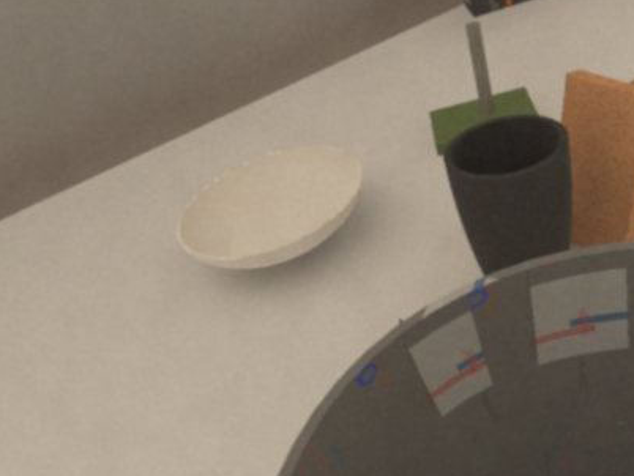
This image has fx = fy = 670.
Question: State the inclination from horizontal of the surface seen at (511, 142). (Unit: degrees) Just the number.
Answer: 88

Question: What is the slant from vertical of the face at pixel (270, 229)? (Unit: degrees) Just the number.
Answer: 90

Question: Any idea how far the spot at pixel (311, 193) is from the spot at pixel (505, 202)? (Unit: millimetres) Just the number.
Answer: 191

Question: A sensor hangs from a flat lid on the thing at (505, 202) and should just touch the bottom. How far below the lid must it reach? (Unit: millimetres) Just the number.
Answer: 74

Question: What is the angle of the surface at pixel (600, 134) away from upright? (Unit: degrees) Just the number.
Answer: 15

